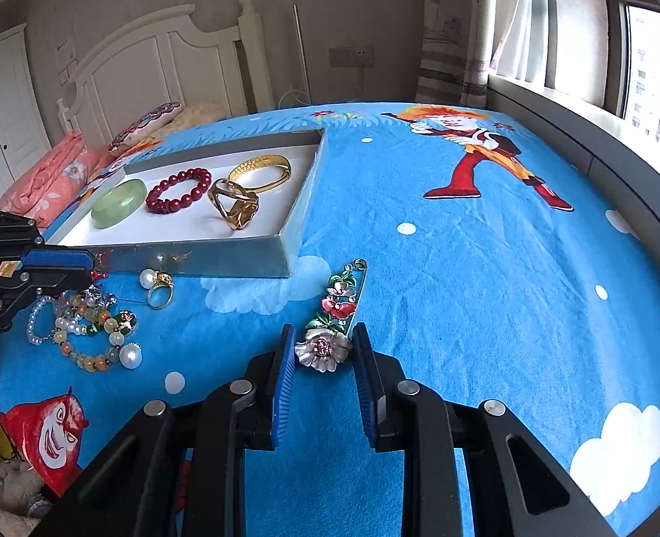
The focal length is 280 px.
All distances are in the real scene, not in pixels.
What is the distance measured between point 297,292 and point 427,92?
0.84m

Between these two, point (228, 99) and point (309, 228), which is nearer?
point (309, 228)

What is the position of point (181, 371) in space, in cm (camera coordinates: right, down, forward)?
(-7.6, 5.3, 12.5)

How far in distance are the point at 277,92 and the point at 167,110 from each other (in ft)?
1.55

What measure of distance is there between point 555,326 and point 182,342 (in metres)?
0.20

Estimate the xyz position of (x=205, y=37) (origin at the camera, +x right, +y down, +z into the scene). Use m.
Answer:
(-0.524, -0.982, 0.821)

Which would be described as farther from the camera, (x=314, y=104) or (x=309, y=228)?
(x=314, y=104)

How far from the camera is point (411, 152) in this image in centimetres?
26.9

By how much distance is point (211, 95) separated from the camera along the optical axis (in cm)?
102.5

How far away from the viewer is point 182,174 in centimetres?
27.8

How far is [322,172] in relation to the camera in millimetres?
251

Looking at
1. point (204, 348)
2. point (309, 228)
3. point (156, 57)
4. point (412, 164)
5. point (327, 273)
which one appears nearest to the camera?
point (204, 348)

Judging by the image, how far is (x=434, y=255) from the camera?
6.43 inches

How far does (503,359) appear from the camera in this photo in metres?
0.11

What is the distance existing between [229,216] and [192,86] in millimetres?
1248

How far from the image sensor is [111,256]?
0.17m

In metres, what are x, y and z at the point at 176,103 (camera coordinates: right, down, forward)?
(-0.657, -0.711, 0.944)

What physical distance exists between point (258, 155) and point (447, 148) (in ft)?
0.67

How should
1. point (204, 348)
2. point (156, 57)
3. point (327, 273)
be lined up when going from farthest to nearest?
1. point (156, 57)
2. point (327, 273)
3. point (204, 348)

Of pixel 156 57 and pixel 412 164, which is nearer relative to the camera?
pixel 412 164

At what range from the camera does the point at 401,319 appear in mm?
136

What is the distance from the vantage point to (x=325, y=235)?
0.613 ft

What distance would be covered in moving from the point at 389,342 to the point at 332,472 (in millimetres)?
64
